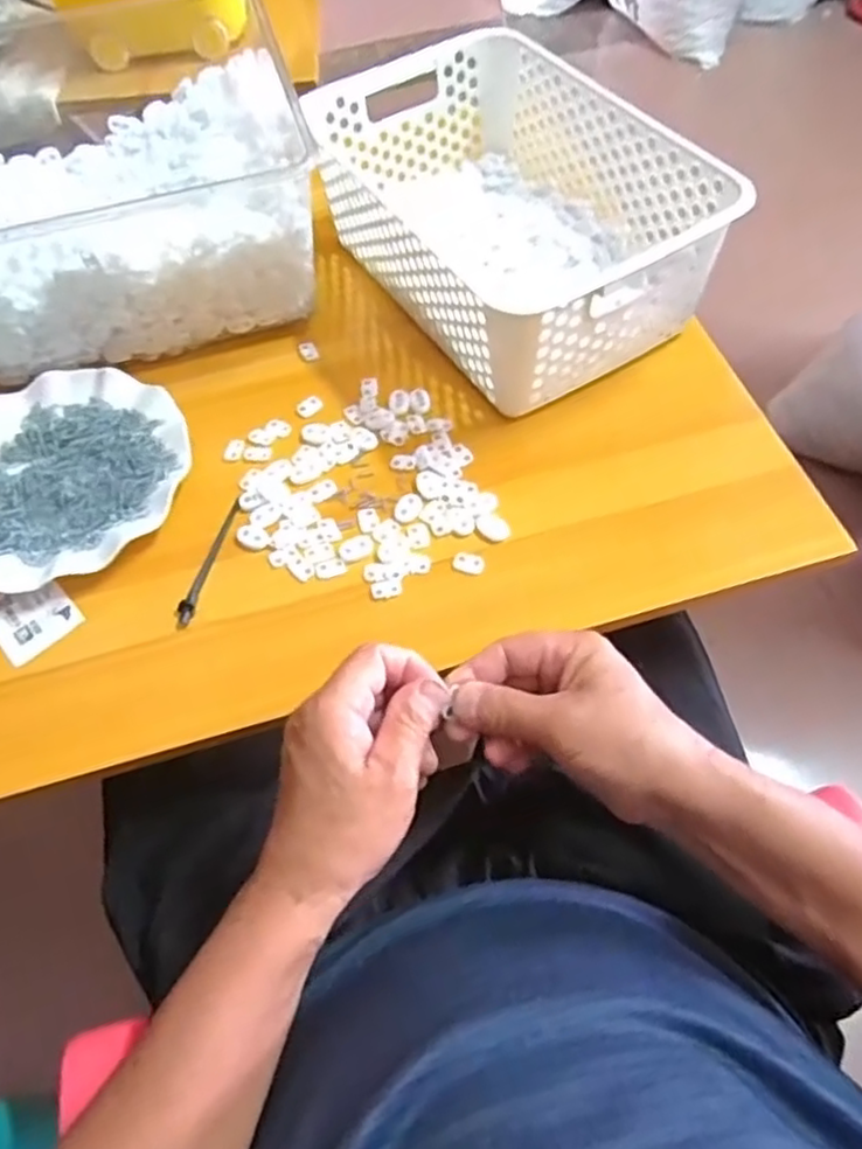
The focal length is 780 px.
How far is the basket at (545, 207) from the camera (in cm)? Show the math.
Opposite edges: (395, 60), (666, 342)
Real size across the line of sight ≈ 30.4 cm
Size in pixels = √((666 − 395)² + (342 − 60)²) = 391 px
Depth = focal length × real size ÷ size in pixels = 780 × 30.4 ÷ 391 = 60.6 cm
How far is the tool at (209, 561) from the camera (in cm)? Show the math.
Opposite edges: (236, 498), (179, 629)
Real size across the line of sight ≈ 9.4 cm
Size in pixels = √((236 − 179)² + (629 − 498)²) = 143 px
Depth = focal length × real size ÷ size in pixels = 780 × 9.4 ÷ 143 = 51.3 cm
